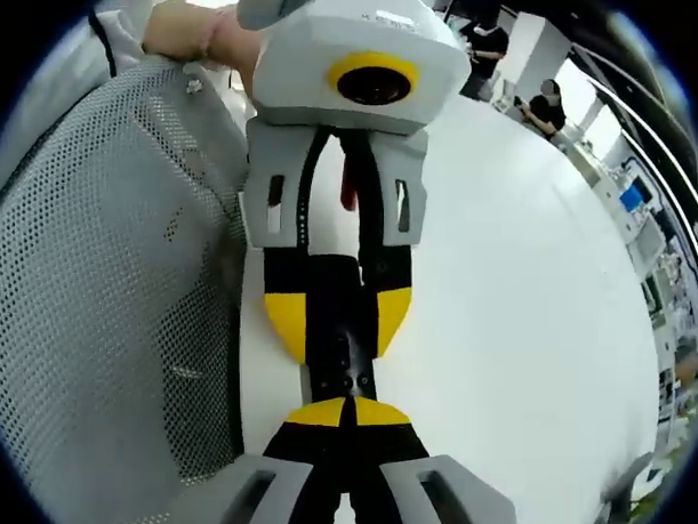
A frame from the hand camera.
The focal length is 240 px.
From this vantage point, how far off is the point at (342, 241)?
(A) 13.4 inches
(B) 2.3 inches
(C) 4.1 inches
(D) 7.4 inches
D
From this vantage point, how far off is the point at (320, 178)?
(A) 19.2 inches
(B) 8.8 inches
B
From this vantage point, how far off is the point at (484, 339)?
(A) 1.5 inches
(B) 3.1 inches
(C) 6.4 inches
C
